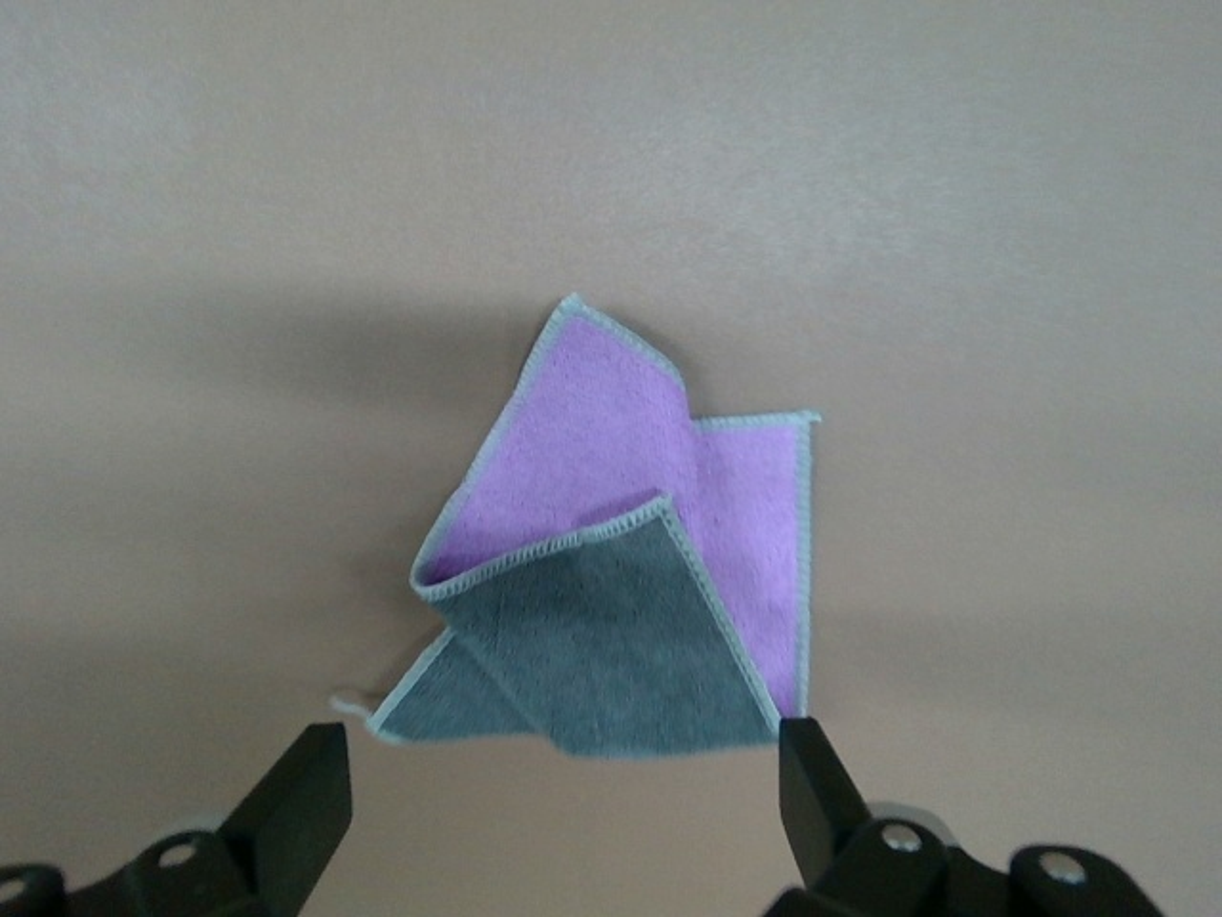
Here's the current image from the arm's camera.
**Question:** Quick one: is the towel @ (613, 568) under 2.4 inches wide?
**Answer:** No

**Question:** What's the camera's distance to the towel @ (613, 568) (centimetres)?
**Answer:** ~26 centimetres

